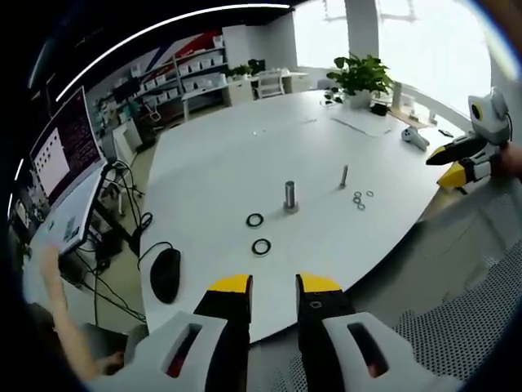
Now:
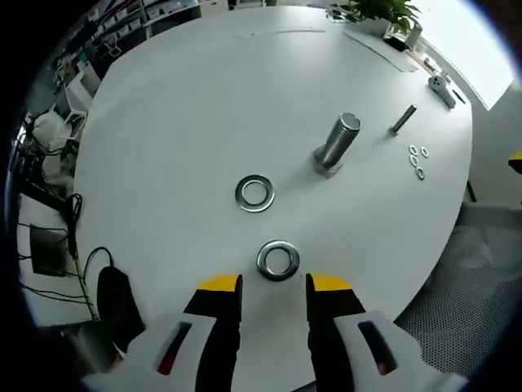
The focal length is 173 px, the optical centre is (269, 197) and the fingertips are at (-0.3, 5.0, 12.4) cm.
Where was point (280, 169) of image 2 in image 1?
[268, 209]
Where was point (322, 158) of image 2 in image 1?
[287, 204]
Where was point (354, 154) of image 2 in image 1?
[310, 202]
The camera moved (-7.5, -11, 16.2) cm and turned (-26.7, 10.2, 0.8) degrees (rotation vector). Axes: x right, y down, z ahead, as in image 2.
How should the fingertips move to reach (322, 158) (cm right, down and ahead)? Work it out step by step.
Match in image 1: (287, 204)
Lens distortion: small
Without the rotation = (287, 204) rotated by (26.7, -10.2, -0.8) degrees = (255, 118)
Shift in x = 255 - 322 = -67 px
Pixels from centre = 255 - 269 = -14 px
Depth = (focal length × move right - pixels from centre × move ahead) / shift = (173 × (-7.5) - (-14) × 16.2) / (-67) = (-1297.5 - (-226.8)) / (-67) = -1070.7 / (-67) = 16.0 cm
Right of the camera ≈ 5.1 cm
Down from the camera ≈ -3.8 cm
Offset = (right, down, depth) - fingertips = (5.1, -3.8, 16.0) - (-0.3, 5.0, 12.4) = (5.4, -8.8, 3.6) cm
If I closed now, would that point be between the fingertips? no
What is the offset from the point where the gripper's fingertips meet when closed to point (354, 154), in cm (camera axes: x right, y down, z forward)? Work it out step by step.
Match in image 1: (310, 202)
Lens distortion: too large to triangulate
Depth by eye ≈ 18.0 cm
Right of the camera ≈ 9.9 cm
Down from the camera ≈ -5.0 cm
Offset = (right, down, depth) - fingertips = (9.9, -5.0, 18.0) - (-0.3, 5.0, 12.4) = (10.2, -10.0, 5.6) cm
If I closed now, would that point be between the fingertips? no
